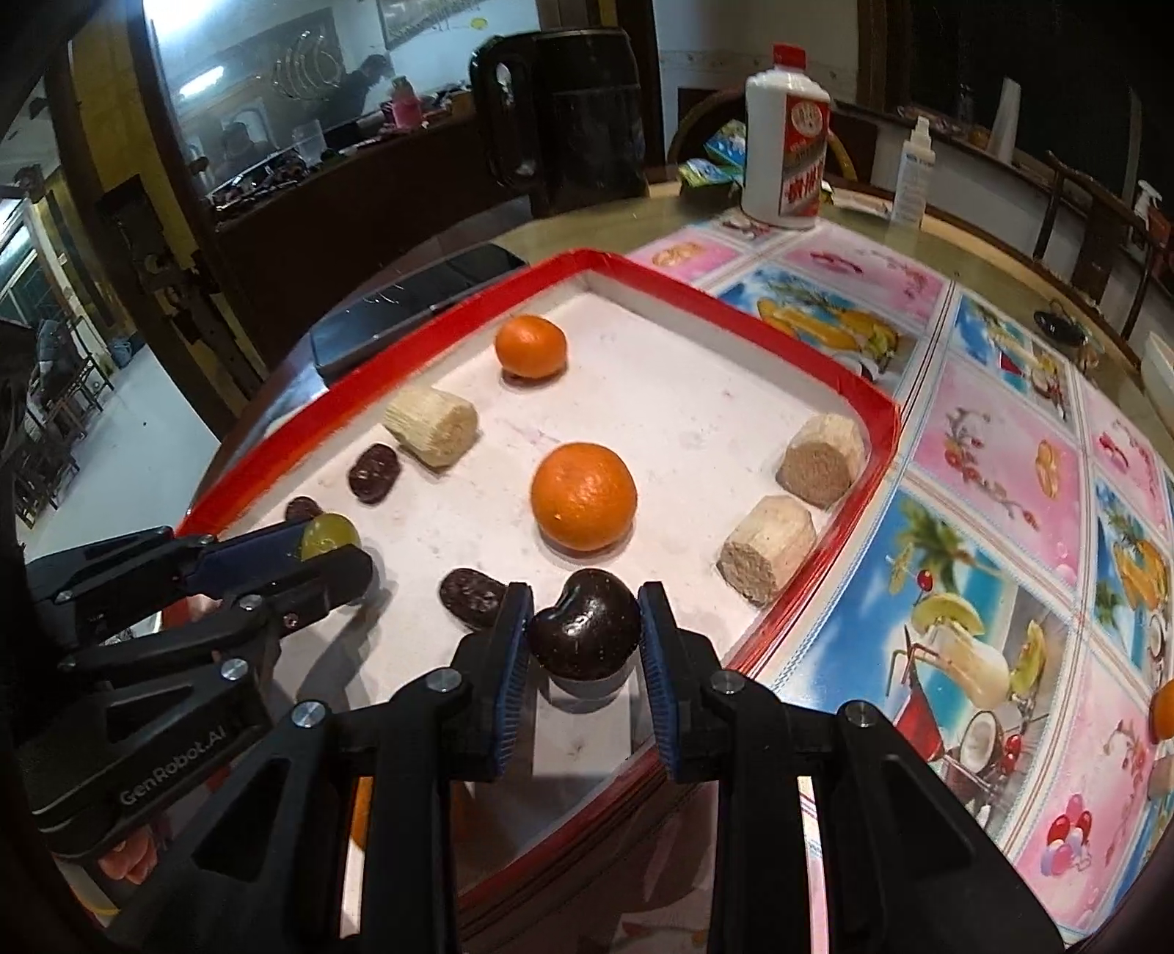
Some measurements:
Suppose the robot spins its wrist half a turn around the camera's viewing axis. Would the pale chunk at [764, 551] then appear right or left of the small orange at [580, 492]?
left
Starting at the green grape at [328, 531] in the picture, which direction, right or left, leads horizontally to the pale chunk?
right
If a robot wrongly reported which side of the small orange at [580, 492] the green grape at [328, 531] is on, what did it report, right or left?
right
